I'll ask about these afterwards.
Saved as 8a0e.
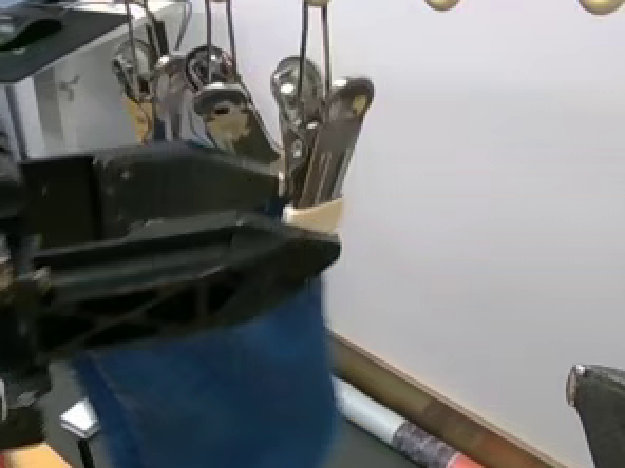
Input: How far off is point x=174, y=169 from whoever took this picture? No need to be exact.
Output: Its depth is about 206mm.
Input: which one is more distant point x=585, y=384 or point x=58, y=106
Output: Point x=58, y=106 is further.
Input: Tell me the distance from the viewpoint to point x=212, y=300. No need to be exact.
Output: 172mm, roughly.
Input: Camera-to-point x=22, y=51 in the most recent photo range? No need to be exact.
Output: That's 1023mm.
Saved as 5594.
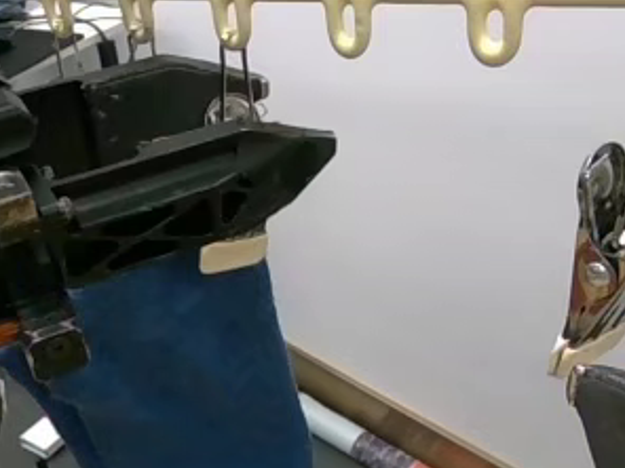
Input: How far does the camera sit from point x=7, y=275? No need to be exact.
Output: Its depth is about 164mm.
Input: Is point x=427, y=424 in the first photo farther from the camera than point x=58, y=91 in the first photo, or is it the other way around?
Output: I think point x=427, y=424 in the first photo.
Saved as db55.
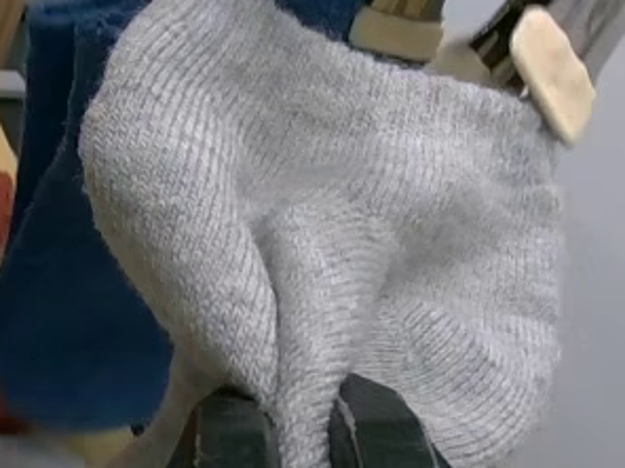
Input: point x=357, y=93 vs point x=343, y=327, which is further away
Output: Point x=357, y=93 is farther.
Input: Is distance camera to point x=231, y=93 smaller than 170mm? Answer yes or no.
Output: Yes
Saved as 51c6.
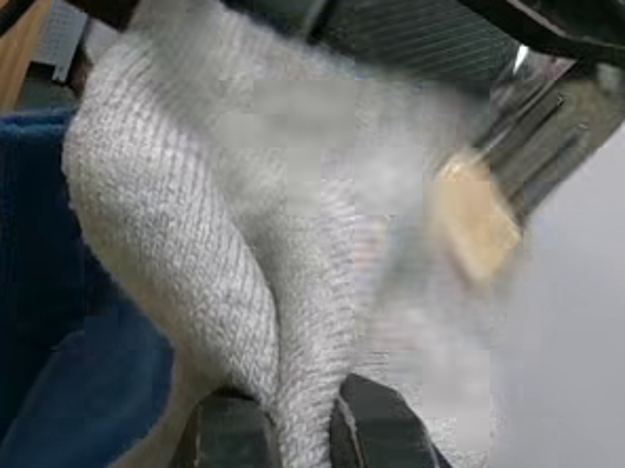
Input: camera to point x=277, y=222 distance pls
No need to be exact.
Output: It's about 106mm away.
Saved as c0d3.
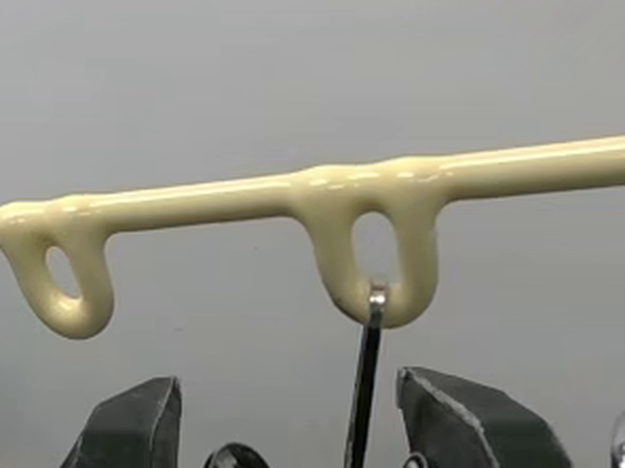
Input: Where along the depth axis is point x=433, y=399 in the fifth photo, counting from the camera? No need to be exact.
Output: The depth is 95mm.
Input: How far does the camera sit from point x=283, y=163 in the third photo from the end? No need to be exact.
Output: It's roughly 116mm from the lens.
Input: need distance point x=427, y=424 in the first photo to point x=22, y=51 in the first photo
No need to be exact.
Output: Somewhere around 798mm.
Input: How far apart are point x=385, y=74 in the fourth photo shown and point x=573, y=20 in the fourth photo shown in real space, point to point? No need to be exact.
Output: Looks like 28mm.
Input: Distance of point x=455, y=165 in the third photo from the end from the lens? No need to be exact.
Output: It's about 126mm away.
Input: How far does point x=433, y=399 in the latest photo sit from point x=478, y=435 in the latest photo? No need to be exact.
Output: Roughly 13mm in a straight line.
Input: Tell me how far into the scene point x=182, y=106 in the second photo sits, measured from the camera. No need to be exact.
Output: It's 222mm away.
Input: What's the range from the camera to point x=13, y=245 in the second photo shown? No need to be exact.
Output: Its depth is about 159mm.
